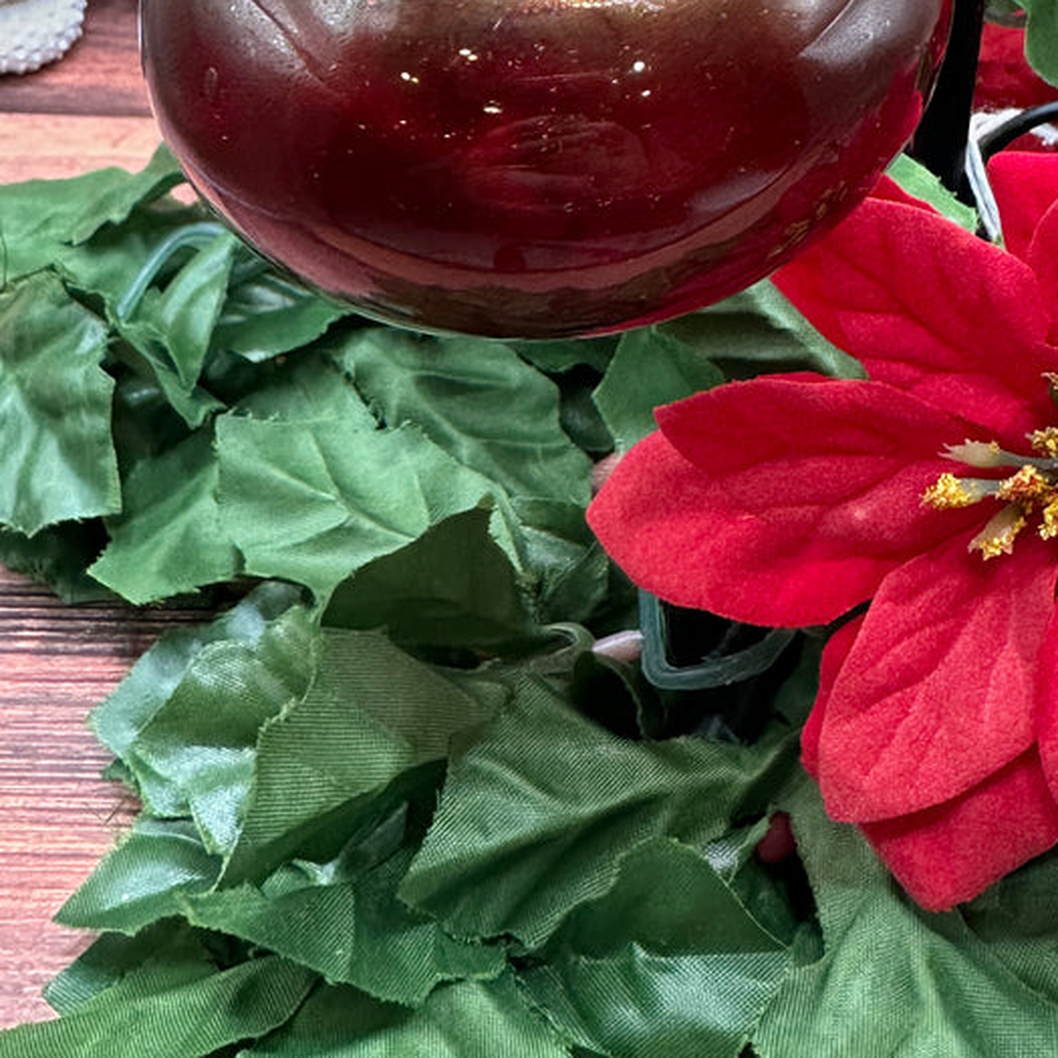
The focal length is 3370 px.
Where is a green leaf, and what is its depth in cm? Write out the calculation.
Position in the image: (571, 811)
Endpoints: (412, 871), (790, 736)
Apparent size = √((790 − 412)² + (871 − 736)²) = 401 px
Real size ≈ 4.6 cm
Depth = focal length × real size ÷ apparent size = 3370 × 4.6 ÷ 401 = 38.7 cm
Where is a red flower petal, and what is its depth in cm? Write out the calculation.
Position in the image: (774, 496)
Endpoints: (593, 531), (942, 466)
Apparent size = √((942 − 593)² + (531 − 466)²) = 355 px
Real size ≈ 3.8 cm
Depth = focal length × real size ÷ apparent size = 3370 × 3.8 ÷ 355 = 36.1 cm
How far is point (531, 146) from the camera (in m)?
0.29
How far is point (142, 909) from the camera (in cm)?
39.4
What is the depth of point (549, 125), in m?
0.29
